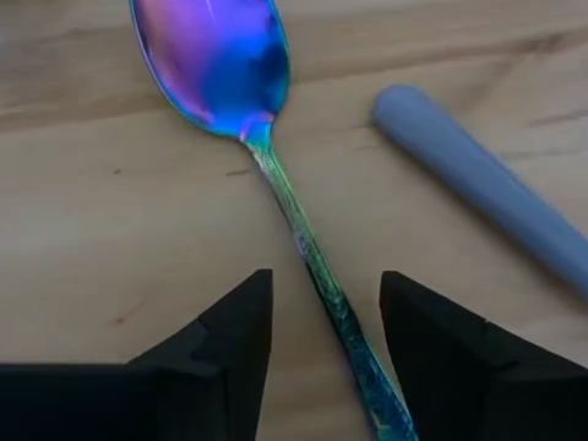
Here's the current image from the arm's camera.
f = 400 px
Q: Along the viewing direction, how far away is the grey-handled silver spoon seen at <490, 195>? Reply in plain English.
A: Relative to the camera, the grey-handled silver spoon seen at <490, 195> sits at a depth of 0.113 m.
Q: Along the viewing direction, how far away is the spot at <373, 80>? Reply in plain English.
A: Relative to the camera, the spot at <373, 80> sits at a depth of 0.124 m.
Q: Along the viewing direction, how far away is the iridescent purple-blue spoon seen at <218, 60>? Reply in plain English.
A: Relative to the camera, the iridescent purple-blue spoon seen at <218, 60> sits at a depth of 0.110 m.
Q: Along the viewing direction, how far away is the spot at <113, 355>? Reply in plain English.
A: Relative to the camera, the spot at <113, 355> sits at a depth of 0.108 m.
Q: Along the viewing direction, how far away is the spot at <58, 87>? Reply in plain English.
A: Relative to the camera, the spot at <58, 87> sits at a depth of 0.121 m.
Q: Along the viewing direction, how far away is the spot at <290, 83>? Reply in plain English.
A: Relative to the camera, the spot at <290, 83> sits at a depth of 0.122 m.
